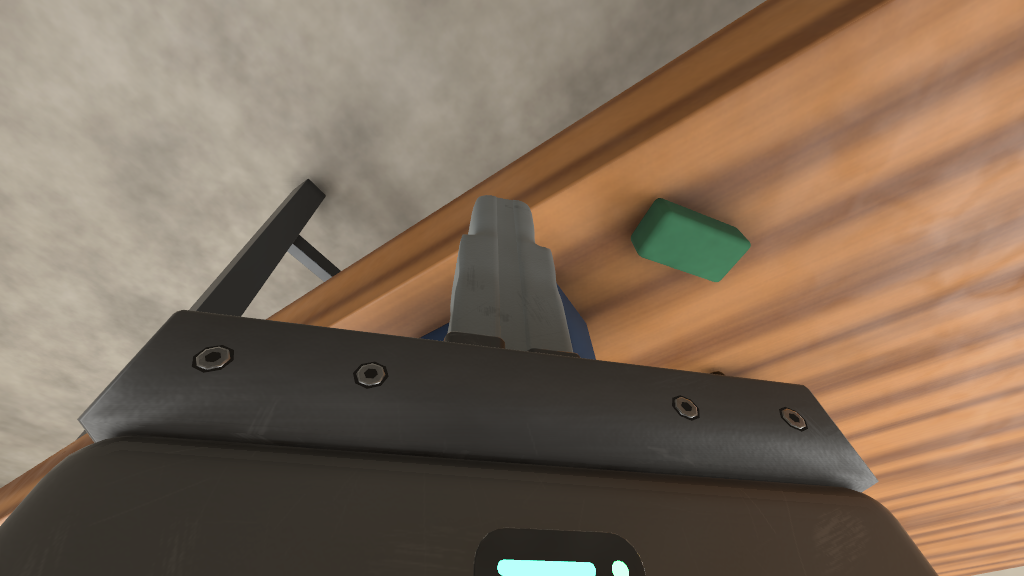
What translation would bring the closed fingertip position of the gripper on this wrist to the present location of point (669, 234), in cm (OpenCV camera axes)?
(7.7, 0.0, 3.5)

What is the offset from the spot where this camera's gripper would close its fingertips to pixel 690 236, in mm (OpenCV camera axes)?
(87, 1, 36)

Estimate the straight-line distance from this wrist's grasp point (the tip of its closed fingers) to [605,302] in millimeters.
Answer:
107

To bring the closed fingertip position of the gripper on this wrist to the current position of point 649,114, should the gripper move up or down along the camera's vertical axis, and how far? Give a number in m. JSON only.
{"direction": "up", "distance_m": 0.057}

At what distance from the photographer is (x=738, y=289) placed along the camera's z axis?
0.232 m

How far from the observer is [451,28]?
2.834ft

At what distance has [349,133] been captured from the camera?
990 mm

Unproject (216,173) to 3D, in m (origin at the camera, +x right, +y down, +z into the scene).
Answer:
(-0.758, -0.294, 1.038)

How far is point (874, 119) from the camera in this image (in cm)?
17.5

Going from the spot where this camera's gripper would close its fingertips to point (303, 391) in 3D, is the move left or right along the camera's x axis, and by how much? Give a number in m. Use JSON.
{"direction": "left", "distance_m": 0.023}

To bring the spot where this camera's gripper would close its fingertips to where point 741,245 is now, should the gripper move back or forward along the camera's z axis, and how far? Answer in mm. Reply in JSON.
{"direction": "forward", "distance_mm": 41}

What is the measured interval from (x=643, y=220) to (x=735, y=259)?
1.90 inches

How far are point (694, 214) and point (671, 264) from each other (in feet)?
0.084

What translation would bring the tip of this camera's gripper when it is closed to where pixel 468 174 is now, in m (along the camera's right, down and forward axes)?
(-0.110, -0.275, 0.918)

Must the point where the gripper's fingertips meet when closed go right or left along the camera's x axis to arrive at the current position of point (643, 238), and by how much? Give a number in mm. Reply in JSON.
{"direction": "right", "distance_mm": 67}

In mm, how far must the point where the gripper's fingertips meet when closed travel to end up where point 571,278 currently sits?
83

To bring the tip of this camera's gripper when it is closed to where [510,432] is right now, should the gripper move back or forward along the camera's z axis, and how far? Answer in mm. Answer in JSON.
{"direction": "back", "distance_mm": 94}

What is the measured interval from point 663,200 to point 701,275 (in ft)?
0.144

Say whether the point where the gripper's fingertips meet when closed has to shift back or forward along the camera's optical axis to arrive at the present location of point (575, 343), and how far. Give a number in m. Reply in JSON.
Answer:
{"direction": "forward", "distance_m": 0.043}

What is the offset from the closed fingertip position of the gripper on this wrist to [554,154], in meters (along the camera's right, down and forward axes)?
(0.028, -0.049, 0.071)
